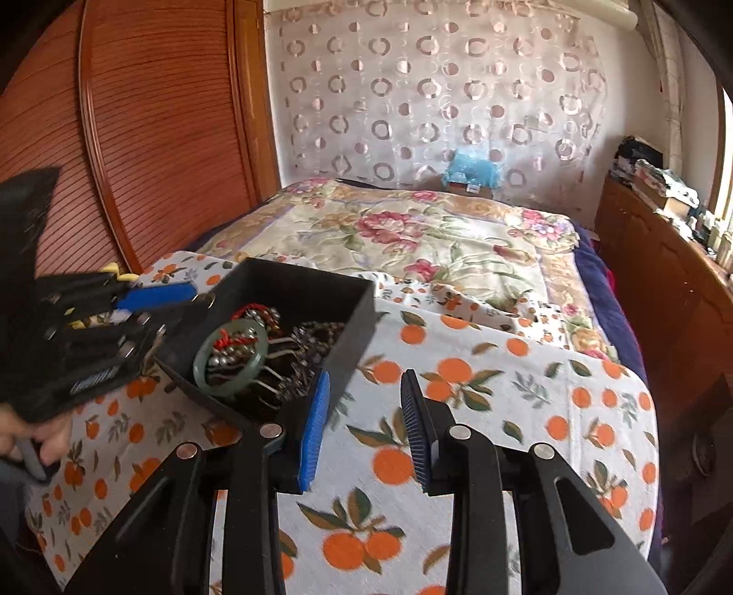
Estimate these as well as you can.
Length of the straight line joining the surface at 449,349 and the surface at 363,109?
~1.961 m.

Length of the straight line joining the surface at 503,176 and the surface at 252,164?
~1.547 m.

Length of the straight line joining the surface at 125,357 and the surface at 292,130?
~2.273 m.

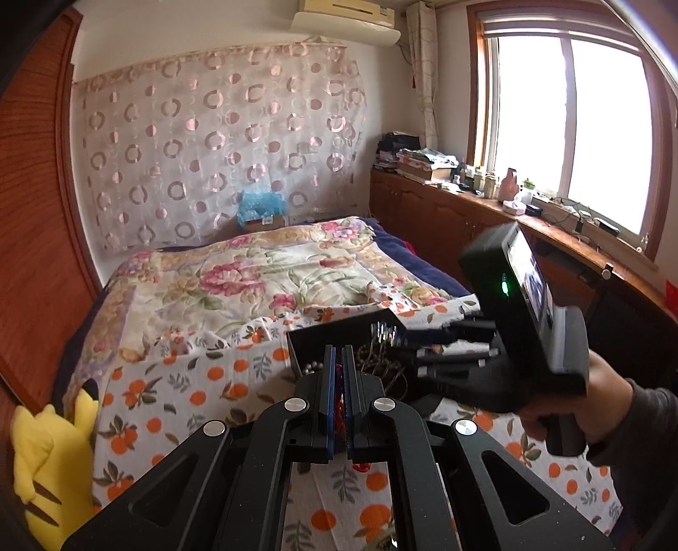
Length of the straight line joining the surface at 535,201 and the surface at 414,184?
~0.869 m.

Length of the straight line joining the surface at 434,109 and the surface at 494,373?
~2.287 m.

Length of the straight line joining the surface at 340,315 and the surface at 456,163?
~1.545 m.

